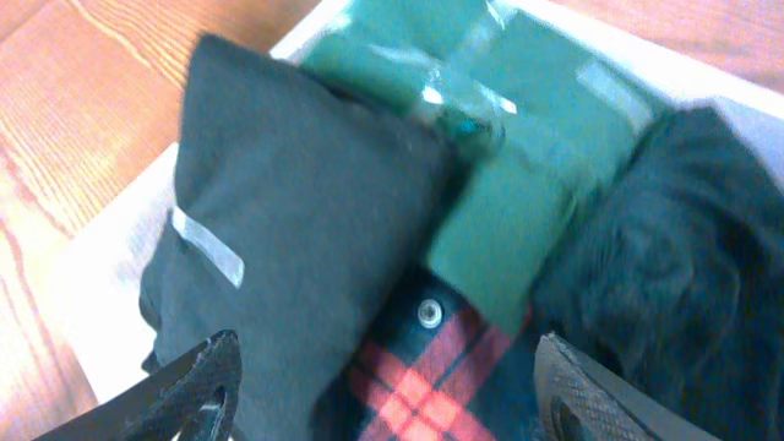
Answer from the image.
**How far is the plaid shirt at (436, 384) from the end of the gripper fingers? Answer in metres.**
about 0.086 metres

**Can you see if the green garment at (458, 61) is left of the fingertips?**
no

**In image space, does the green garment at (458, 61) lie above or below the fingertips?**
above

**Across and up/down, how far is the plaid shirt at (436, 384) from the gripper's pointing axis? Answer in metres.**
right 0.021 metres; down 0.064 metres

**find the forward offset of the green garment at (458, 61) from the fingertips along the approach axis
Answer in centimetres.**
about 12.3 centimetres

